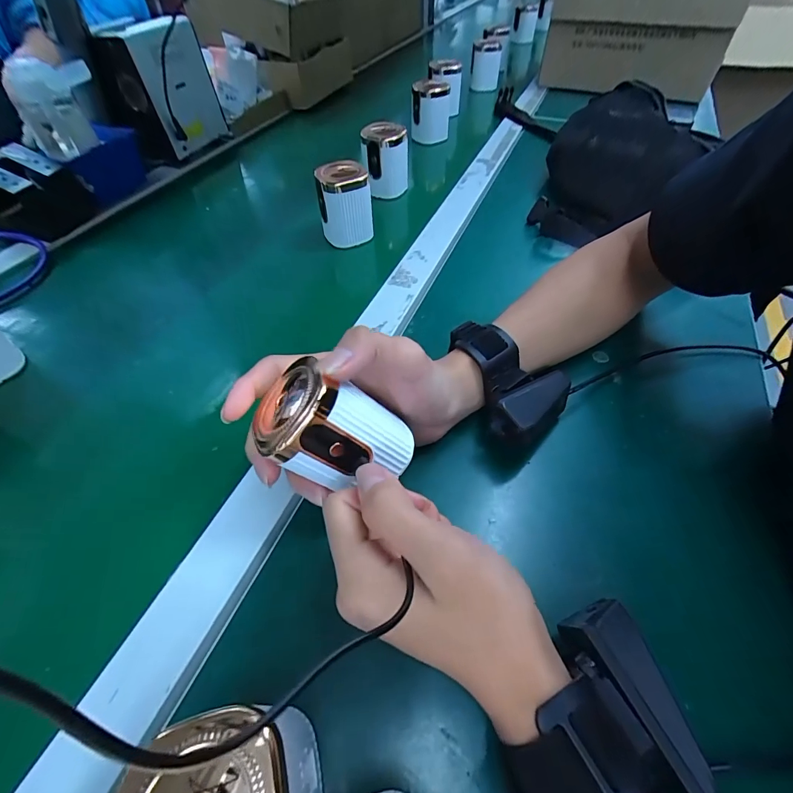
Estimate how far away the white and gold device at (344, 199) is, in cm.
44.0
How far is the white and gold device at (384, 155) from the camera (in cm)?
50.7
